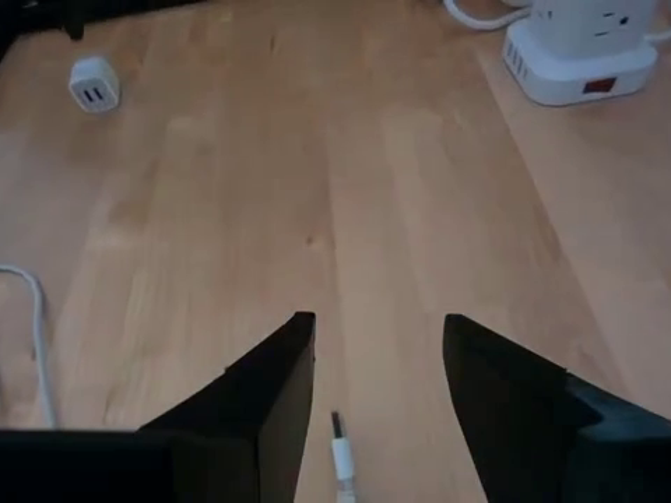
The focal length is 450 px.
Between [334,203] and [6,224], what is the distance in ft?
0.801

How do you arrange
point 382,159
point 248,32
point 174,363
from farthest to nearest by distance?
point 248,32 → point 382,159 → point 174,363

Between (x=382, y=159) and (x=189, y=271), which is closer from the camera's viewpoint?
(x=189, y=271)

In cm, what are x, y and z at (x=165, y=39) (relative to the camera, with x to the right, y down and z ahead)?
(-17.2, -21.4, 45.7)

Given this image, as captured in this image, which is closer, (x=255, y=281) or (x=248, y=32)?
(x=255, y=281)

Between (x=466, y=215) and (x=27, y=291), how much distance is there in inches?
11.23

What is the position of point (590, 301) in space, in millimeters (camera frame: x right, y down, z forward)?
(134, 26, 238)

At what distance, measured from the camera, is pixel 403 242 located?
10.83 inches

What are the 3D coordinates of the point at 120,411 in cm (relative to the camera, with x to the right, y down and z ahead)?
(-11.3, 8.4, 23.5)

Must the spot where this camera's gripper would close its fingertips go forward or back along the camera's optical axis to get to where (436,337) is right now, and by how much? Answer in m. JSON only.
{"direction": "forward", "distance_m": 0.128}

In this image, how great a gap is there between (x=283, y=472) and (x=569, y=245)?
0.238 meters

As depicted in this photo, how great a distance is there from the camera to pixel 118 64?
44.1cm

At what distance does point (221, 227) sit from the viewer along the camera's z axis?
0.987 feet

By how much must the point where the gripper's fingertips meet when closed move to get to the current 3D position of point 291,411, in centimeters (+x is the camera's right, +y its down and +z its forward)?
(-1.7, 0.7, -3.3)

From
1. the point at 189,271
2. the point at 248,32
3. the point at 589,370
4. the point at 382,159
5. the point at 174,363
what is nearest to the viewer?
the point at 589,370

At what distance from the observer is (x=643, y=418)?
60 millimetres

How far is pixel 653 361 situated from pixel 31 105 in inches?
20.39

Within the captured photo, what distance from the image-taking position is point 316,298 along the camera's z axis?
10.23 inches

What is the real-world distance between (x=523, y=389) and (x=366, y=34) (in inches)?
16.15

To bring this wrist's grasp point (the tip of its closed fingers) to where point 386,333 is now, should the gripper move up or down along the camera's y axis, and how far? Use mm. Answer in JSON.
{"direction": "down", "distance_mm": 24}

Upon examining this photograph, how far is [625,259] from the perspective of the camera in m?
0.249

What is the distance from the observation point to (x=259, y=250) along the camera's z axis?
0.937 feet

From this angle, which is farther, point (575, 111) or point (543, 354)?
point (575, 111)

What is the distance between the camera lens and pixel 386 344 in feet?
0.783

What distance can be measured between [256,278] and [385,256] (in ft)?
0.257

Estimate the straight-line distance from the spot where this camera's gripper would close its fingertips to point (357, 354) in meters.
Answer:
0.132

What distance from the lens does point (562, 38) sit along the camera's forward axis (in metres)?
0.305
